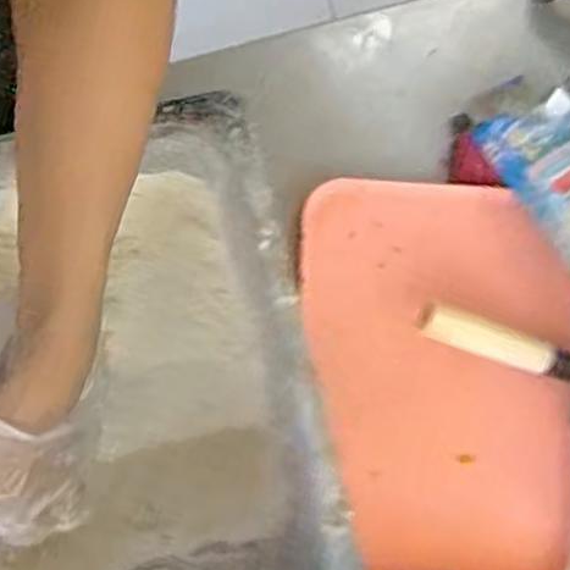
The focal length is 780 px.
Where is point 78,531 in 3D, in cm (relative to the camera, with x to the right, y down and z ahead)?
(-14.5, 17.0, 57.8)

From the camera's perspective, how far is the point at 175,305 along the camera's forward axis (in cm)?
59.6

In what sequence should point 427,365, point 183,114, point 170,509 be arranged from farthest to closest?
point 427,365
point 170,509
point 183,114

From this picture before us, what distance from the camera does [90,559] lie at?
0.572 meters

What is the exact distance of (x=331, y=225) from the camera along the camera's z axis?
601mm

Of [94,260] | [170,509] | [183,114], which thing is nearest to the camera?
[94,260]

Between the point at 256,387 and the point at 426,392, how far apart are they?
14.2cm

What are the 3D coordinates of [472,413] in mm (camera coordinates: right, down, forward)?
(143, 95, 627)

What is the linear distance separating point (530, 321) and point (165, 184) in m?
0.286

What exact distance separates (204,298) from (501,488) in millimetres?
257

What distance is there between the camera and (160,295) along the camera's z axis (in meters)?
0.596

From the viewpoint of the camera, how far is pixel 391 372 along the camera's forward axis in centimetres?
64.5

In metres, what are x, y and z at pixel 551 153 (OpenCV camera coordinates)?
(0.189, -0.094, 0.555)

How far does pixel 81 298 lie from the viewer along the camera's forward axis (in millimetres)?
380

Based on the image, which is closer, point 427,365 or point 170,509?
point 170,509

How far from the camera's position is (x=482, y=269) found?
1.956 feet

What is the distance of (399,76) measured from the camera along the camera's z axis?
0.624m

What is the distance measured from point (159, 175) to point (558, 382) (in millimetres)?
341

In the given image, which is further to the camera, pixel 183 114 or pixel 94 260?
pixel 183 114

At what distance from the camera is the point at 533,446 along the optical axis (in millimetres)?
614

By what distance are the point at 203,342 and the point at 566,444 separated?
11.00 inches

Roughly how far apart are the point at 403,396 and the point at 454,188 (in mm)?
168

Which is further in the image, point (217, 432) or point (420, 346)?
point (420, 346)
